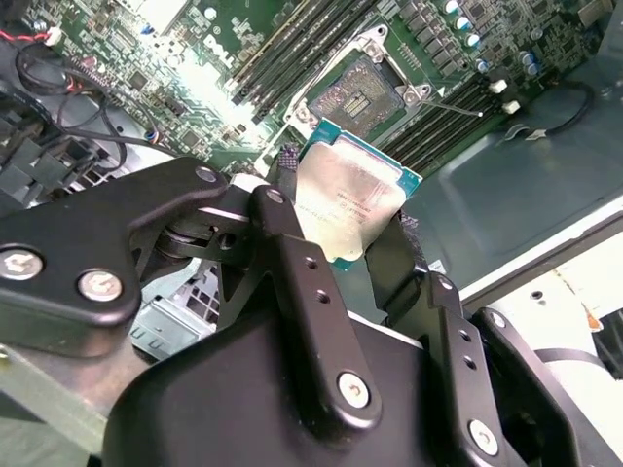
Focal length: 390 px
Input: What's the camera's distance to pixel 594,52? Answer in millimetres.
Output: 282 mm
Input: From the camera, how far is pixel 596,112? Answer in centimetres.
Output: 24.5 cm
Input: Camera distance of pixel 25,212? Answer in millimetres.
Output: 66 mm
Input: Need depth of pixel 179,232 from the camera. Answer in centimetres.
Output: 10.1 cm
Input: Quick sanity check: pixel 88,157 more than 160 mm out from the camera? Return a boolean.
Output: True
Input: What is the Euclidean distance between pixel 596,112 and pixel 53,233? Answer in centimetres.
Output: 30.0 cm
